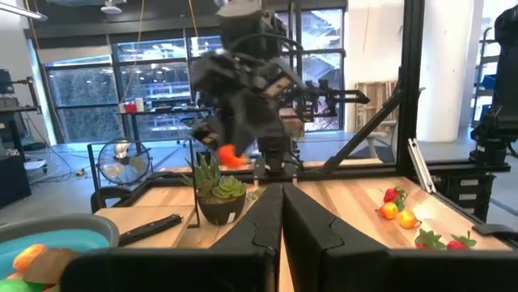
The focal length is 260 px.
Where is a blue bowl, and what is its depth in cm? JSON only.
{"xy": [82, 234], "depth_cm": 31.0}
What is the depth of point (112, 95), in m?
4.422
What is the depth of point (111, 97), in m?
4.429
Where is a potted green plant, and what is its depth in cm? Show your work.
Pixel: (220, 190)
Endpoints: (213, 157), (229, 222)
Size in the image = sqrt((229 - 213)^2 + (222 - 157)^2) = 67 px
Actual size: about 13.9 cm
Distance from the camera = focal length * actual size / size in the image = 260 * 13.9 / 67 = 53.9 cm
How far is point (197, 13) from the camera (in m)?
4.088
